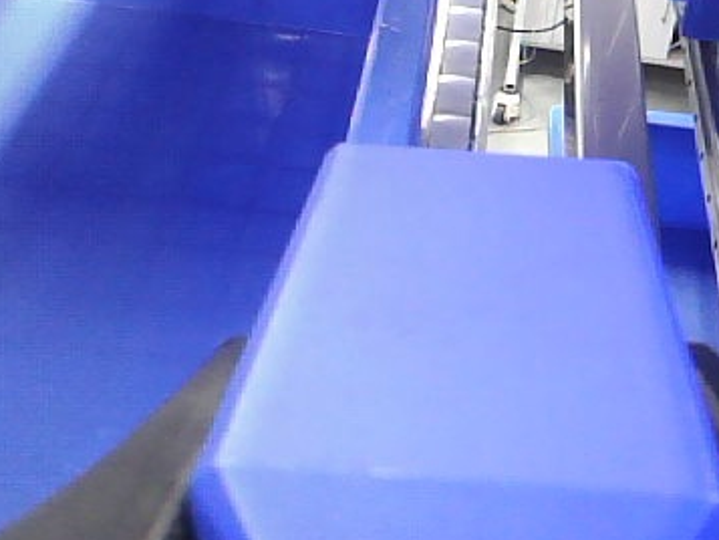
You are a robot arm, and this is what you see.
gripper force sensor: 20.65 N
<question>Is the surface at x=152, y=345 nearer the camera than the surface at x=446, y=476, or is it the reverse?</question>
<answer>surface at x=446, y=476</answer>
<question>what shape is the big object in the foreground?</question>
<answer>It's a rectangular block with slightly rounded edges.</answer>
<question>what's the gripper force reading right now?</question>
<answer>The gripper force sensor reads 20.65 N.</answer>
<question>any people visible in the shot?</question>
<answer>No, there are no people in view.</answer>
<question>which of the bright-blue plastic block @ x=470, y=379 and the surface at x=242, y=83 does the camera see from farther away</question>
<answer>surface at x=242, y=83</answer>
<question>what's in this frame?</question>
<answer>A close-up of a blue block-like object near dark gripper fingers, with a large blue surface on the left and metal rails and a caster wheel in the background.</answer>
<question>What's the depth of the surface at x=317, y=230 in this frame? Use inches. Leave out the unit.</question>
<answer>4.3</answer>
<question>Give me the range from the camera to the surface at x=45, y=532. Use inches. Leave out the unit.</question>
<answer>3.2</answer>
